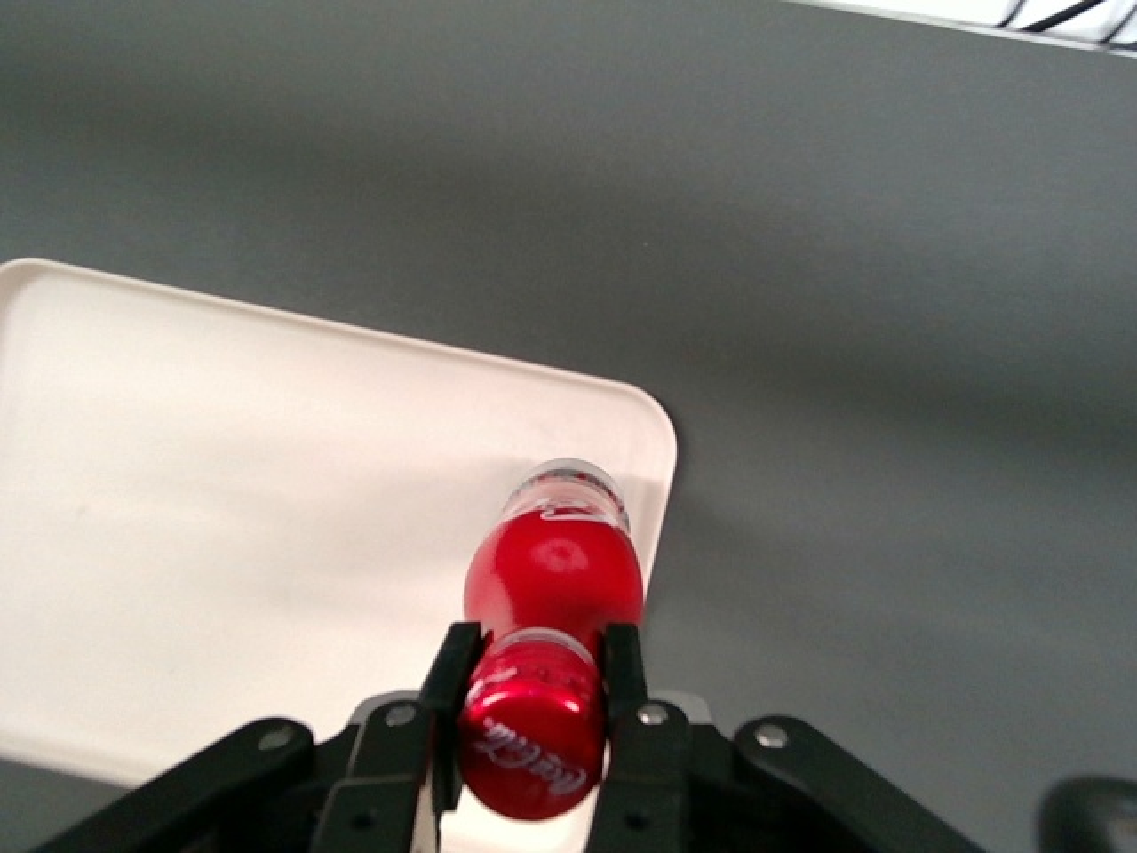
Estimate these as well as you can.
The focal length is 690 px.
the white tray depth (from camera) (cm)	35.4
